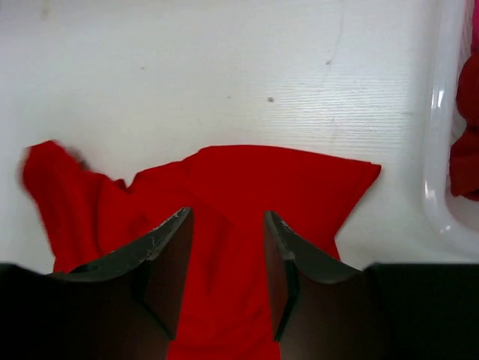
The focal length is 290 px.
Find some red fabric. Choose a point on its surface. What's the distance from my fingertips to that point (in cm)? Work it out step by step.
Where the fingertips would meet: pixel (227, 217), depth ≈ 14.9 cm
Red fabric: pixel (465, 150), depth ≈ 19.8 cm
Ahead = object depth − fingertip depth = 19.8 − 14.9 = 4.9 cm
Right of the fingertips ≈ 16.0 cm
Down from the fingertips ≈ -4.0 cm
Total distance = √(ahead² + right² + down²) = √(4.9² + 16.0² + (-4.0)²) = 17.2 cm
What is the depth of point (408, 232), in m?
0.283
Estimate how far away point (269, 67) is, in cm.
33.8
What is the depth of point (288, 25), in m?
0.326
